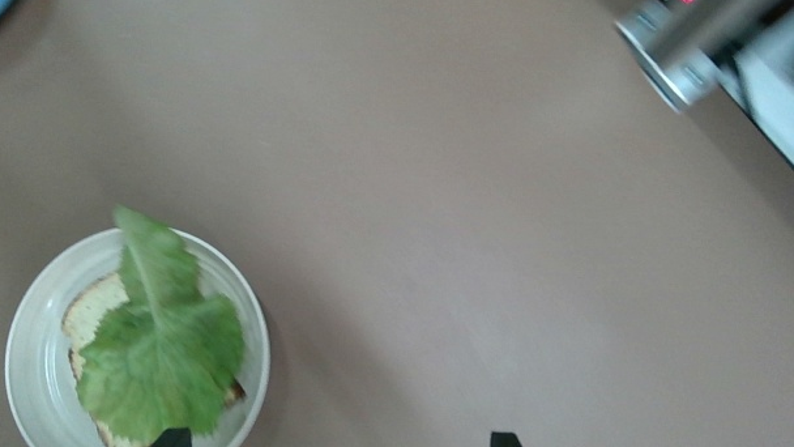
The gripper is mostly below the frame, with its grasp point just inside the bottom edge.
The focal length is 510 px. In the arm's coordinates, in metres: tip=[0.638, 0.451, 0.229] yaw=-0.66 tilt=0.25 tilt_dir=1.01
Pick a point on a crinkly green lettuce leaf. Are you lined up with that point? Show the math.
Crinkly green lettuce leaf: pixel (162, 356)
Going straight down, the gripper lands at: (370, 376)
Error right in the picture ~ -0.134 m
Error up in the picture ~ 0.021 m
Picture right, in the arm's axes = (cos(yaw), sin(yaw)) = (cos(-0.66), sin(-0.66)) = (0.790, -0.613)
Picture up, in the arm's axes = (-sin(yaw), cos(yaw)) = (0.613, 0.790)
Move = error right * picture right + error up * picture up = -0.134 * (0.790, -0.613) + 0.021 * (0.613, 0.790) = (-0.093, 0.099) m
Target = tip + move = (0.638, 0.451) + (-0.093, 0.099) = (0.545, 0.550) m
Length of the move = sqrt((-0.093)**2 + 0.099**2) = 0.136 m
Lined up (within 0.02 m)? 0.136 >= 0.02, so no
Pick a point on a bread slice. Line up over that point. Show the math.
Bread slice: pixel (105, 294)
Going straight down, the gripper lands at: (370, 376)
Error right in the picture ~ -0.205 m
Error up in the picture ~ 0.065 m
Picture right, in the arm's axes = (cos(yaw), sin(yaw)) = (cos(-0.66), sin(-0.66)) = (0.790, -0.613)
Picture up, in the arm's axes = (-sin(yaw), cos(yaw)) = (0.613, 0.790)
Move = error right * picture right + error up * picture up = -0.205 * (0.790, -0.613) + 0.065 * (0.613, 0.790) = (-0.122, 0.177) m
Target = tip + move = (0.638, 0.451) + (-0.122, 0.177) = (0.516, 0.628) m
Length of the move = sqrt((-0.122)**2 + 0.177**2) = 0.215 m
Already lined up (within 0.02 m)? 0.215 >= 0.02, so no
